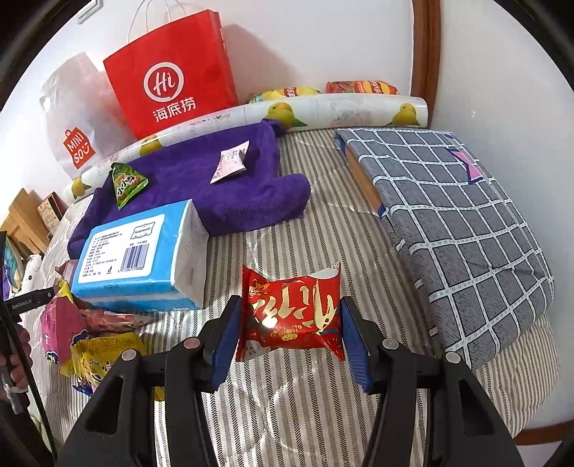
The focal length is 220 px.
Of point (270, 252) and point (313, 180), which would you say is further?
point (313, 180)

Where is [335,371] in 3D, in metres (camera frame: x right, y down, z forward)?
(0.033, 0.095, 0.144)

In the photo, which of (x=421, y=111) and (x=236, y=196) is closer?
(x=236, y=196)

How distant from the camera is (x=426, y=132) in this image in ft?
0.933

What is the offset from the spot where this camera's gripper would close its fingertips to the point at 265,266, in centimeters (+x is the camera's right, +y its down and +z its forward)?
(-2.6, -1.6, 7.8)

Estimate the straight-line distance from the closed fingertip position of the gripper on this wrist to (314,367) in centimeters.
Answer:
6.1

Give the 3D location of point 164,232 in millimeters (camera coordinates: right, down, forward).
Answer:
(-107, -10, 164)

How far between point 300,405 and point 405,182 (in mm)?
230

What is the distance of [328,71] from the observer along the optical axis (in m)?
0.399

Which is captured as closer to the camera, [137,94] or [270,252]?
[270,252]

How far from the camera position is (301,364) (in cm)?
15.1

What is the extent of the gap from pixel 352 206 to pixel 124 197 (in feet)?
1.172

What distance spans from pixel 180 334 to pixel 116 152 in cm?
39.9

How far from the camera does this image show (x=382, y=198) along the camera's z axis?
198 millimetres

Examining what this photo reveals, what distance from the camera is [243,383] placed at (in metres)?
0.144

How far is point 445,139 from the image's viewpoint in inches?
10.63

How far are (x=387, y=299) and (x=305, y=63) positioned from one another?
1.665ft

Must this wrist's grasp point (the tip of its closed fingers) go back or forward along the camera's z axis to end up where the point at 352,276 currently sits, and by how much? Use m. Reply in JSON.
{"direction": "forward", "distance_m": 0.064}

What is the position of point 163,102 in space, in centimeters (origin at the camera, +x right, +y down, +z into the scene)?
(-24.3, -27.0, 30.4)

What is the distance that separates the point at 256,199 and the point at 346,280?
0.112 metres

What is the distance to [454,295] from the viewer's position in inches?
5.34

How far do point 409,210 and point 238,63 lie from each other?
471 millimetres

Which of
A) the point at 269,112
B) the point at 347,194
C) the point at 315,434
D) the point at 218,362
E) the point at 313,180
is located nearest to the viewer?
the point at 218,362

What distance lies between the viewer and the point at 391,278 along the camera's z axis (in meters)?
0.186

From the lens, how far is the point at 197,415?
4.3 centimetres

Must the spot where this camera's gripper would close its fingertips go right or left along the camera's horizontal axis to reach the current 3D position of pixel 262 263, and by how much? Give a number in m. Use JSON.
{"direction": "left", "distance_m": 0.029}

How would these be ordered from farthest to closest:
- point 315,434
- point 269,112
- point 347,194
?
point 269,112 → point 347,194 → point 315,434
